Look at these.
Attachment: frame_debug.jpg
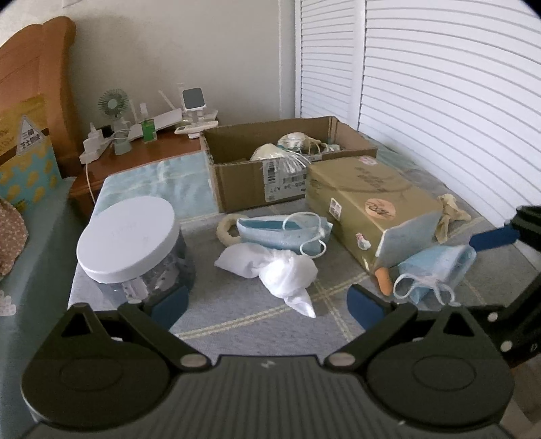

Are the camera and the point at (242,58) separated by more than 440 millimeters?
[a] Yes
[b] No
[a]
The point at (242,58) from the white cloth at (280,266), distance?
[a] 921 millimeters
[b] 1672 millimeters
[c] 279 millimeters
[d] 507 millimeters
[a]
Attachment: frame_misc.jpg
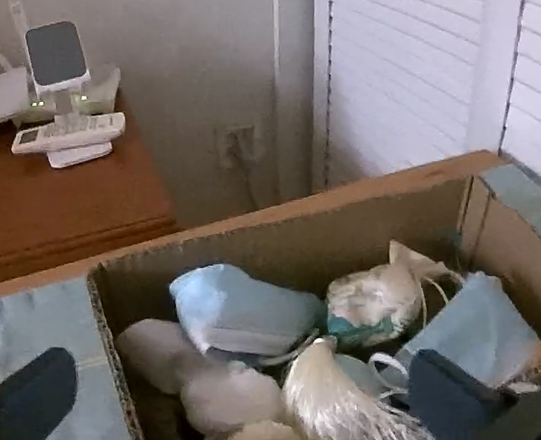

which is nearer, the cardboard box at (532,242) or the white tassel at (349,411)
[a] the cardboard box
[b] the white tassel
[b]
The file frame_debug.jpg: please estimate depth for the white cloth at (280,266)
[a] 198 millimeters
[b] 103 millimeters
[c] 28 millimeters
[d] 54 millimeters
[a]
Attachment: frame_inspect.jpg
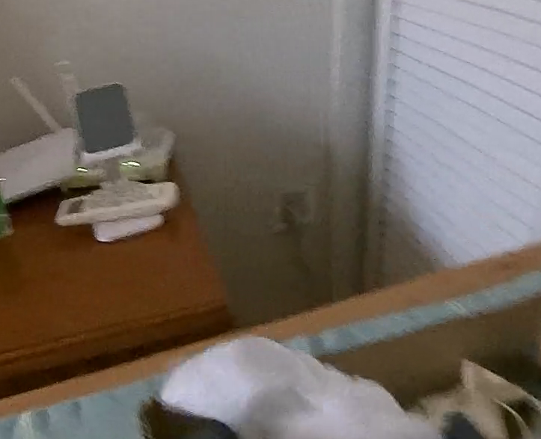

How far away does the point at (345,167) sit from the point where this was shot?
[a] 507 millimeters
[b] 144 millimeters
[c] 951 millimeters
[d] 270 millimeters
[c]
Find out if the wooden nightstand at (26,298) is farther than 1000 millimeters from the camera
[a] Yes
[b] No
[b]
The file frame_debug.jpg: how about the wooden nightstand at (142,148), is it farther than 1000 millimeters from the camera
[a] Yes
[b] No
[b]
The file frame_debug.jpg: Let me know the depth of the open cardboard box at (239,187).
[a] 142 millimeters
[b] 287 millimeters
[b]
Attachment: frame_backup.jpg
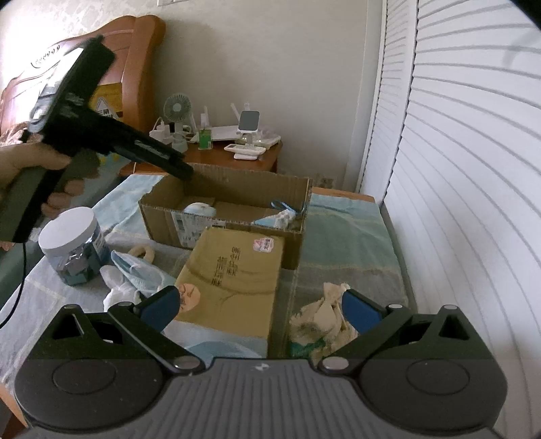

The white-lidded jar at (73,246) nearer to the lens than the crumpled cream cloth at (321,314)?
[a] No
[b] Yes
[a]
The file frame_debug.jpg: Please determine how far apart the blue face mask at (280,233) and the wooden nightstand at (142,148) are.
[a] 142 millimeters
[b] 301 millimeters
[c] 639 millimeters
[c]
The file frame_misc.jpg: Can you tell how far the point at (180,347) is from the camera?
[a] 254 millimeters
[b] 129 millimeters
[a]
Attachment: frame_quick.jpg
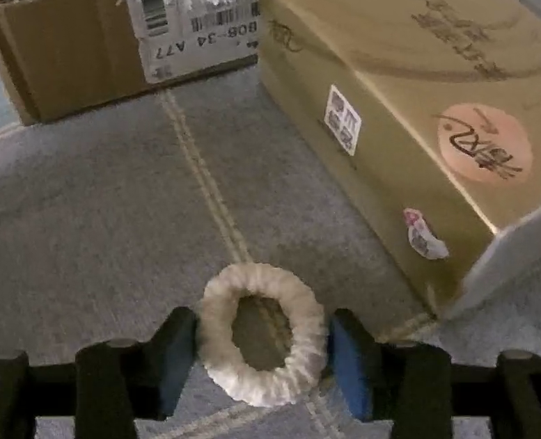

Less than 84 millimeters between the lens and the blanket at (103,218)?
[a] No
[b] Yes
[a]
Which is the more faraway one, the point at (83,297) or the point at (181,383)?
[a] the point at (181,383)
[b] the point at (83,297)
[b]
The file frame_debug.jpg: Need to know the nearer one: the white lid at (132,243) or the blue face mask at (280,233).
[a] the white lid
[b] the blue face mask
[a]
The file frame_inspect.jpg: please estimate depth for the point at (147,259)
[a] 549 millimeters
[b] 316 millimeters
[a]
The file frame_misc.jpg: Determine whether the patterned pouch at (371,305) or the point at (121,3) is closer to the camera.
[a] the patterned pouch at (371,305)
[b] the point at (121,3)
[a]
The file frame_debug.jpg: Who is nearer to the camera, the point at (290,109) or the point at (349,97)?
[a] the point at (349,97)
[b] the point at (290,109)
[a]
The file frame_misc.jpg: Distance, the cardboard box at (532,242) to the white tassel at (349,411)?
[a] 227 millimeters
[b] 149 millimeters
[b]
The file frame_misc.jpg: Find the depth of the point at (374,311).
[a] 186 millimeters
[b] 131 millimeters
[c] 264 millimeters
[c]
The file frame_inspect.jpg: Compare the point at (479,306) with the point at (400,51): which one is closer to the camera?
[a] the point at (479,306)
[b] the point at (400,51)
[a]
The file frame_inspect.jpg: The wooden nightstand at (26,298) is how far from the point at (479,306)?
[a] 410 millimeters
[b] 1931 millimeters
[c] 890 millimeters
[a]
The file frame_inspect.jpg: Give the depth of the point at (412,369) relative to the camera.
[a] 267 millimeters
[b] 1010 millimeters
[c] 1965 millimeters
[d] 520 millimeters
[a]
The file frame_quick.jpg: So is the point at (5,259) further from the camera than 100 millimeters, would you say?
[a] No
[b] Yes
[b]
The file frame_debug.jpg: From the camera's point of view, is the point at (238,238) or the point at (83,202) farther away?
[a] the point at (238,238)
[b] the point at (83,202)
[b]
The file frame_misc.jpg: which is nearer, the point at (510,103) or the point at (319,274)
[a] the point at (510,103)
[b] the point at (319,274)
[b]
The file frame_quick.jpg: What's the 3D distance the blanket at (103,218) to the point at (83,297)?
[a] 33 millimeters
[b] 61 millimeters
[a]
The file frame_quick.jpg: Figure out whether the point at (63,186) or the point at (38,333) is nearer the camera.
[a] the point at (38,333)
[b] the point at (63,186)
[a]
